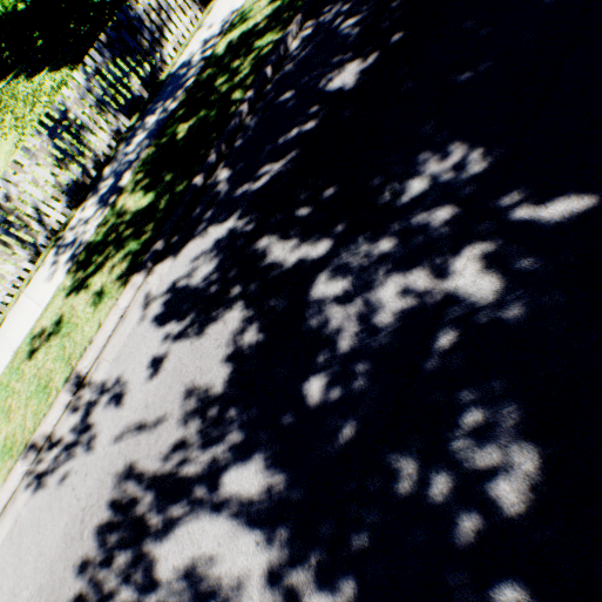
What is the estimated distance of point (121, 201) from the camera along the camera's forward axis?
7142mm

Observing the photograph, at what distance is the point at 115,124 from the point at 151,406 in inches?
258

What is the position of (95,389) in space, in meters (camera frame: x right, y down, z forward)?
(-2.92, 1.27, 5.41)

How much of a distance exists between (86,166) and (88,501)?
661cm

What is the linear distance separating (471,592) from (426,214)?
10.6 ft

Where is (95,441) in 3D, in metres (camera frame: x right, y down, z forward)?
(-2.69, 1.87, 4.94)

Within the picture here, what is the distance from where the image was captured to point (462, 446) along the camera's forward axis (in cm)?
284

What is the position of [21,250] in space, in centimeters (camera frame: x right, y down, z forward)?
(-551, -97, 768)

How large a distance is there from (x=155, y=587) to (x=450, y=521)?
117 inches

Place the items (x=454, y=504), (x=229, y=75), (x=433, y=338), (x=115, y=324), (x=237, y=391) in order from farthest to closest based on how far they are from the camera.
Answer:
1. (x=229, y=75)
2. (x=115, y=324)
3. (x=237, y=391)
4. (x=433, y=338)
5. (x=454, y=504)

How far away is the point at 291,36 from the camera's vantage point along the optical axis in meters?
6.68

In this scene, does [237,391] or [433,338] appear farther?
[237,391]

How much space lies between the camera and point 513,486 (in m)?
2.58

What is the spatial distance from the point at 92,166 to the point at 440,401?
8.43m

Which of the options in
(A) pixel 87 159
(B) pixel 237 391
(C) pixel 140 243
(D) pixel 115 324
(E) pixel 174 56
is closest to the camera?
(B) pixel 237 391

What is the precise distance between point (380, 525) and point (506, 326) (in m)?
1.91

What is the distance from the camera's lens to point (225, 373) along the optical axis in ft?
14.2

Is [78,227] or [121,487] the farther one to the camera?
[78,227]

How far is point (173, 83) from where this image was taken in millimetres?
8203

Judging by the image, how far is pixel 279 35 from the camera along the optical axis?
6.79 metres

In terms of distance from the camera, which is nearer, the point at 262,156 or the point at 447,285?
the point at 447,285

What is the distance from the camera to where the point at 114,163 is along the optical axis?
8.00 metres

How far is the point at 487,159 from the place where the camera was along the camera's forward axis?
3.83 metres
